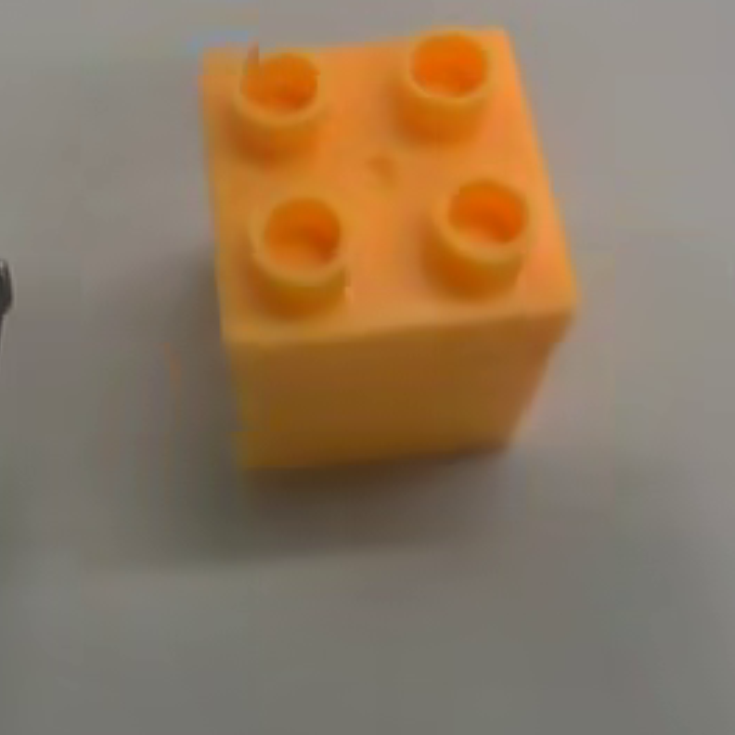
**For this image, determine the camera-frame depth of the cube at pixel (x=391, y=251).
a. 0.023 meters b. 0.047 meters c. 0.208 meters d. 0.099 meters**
d.

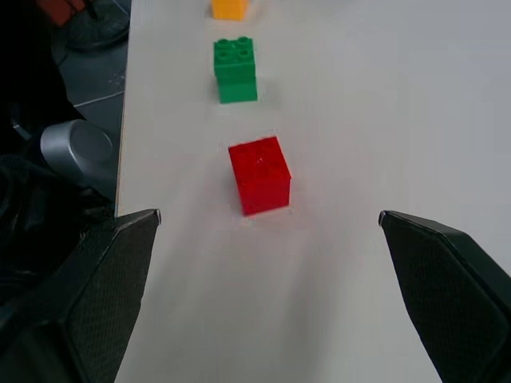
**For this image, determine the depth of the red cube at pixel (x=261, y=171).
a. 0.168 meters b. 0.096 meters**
a.

